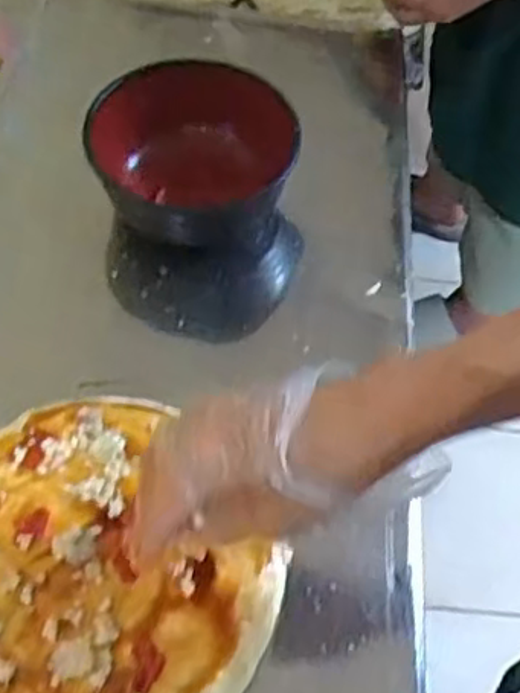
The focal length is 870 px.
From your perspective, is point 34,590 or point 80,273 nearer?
point 34,590

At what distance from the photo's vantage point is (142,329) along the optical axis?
0.631 metres

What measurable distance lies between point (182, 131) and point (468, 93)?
1.386 feet

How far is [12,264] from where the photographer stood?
2.021 feet

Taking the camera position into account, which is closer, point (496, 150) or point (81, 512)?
point (81, 512)

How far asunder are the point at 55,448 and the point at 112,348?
0.457 feet

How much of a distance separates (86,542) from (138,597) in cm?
4.1

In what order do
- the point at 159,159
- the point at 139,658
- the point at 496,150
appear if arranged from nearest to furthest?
the point at 139,658 → the point at 159,159 → the point at 496,150

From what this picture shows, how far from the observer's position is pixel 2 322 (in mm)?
610

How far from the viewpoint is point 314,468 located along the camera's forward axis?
1.173 feet

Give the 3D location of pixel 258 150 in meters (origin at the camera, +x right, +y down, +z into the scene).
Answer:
(-0.001, -0.147, 0.640)

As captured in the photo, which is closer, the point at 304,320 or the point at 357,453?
the point at 357,453

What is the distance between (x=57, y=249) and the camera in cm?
62.4

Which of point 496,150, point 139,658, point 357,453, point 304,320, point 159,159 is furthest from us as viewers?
point 496,150

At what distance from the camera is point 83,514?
0.481 m

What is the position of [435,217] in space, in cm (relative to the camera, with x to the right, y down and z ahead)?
(32.0, -23.7, 155.7)

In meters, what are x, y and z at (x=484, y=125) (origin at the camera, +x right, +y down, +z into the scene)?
(0.255, -0.252, 0.960)

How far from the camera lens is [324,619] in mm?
583

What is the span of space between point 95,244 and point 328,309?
0.178 m

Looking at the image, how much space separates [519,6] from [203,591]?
62.3cm

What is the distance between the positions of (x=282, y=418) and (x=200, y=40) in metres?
0.465

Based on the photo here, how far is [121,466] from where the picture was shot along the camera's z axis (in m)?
0.492

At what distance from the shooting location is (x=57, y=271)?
2.043 ft
